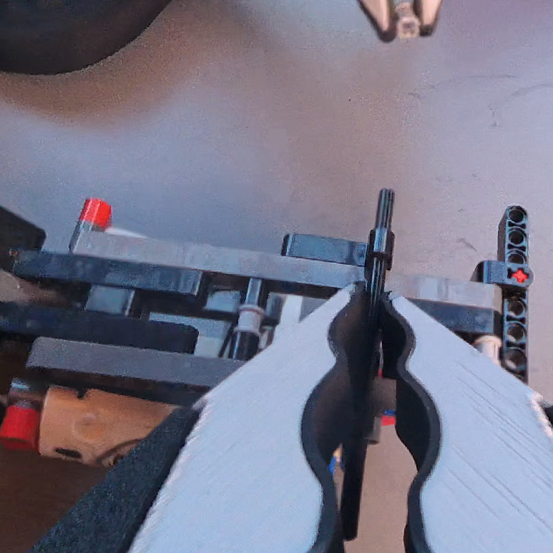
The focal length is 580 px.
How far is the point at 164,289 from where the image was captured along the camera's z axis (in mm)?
159

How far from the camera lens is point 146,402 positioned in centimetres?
15.1

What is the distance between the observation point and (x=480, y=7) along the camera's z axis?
1.027 feet

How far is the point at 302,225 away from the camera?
25.4 cm

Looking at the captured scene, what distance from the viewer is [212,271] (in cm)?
16.1

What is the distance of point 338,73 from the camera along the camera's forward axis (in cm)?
29.9

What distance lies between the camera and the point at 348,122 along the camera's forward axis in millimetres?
281

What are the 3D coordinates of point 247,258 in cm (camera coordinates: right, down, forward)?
(-0.6, -0.4, 16.2)

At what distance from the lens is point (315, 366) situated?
105 millimetres

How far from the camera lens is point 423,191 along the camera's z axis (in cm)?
25.5
